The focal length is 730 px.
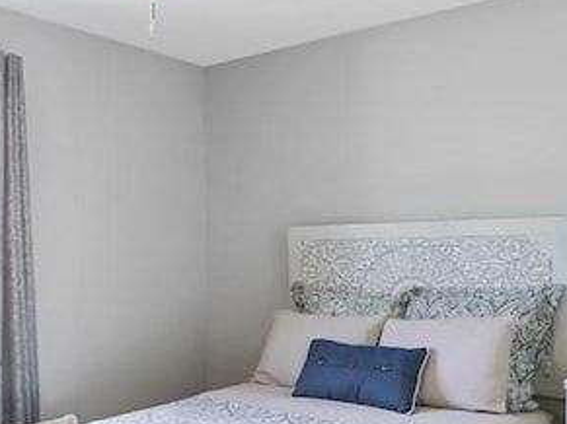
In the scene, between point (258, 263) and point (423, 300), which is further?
point (258, 263)

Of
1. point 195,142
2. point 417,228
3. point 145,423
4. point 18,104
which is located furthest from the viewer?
point 195,142

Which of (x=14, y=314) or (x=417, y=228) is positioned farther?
(x=417, y=228)

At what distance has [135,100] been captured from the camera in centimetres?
431

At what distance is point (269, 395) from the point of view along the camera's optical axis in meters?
3.43

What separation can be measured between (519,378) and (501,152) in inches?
45.8

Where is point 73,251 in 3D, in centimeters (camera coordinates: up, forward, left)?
(-21, 382, 114)

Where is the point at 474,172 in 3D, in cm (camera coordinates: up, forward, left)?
(19, 398, -95)

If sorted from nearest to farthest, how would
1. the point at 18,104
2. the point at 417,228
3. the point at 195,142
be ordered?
the point at 18,104 < the point at 417,228 < the point at 195,142

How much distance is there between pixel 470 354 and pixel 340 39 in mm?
2002

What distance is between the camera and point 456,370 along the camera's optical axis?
128 inches

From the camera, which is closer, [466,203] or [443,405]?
[443,405]

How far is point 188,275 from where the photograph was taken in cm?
466

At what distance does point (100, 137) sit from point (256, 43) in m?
1.10

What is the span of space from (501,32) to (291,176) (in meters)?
1.35

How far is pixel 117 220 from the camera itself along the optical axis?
4.14 meters

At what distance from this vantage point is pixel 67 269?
3780 mm

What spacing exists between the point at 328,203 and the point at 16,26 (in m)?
2.00

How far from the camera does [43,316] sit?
11.9 feet

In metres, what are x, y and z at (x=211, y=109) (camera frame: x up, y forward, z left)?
(0.67, 4.87, 0.48)

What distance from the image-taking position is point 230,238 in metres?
4.76

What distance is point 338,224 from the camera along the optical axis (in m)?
4.32

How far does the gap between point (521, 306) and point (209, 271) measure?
79.8 inches
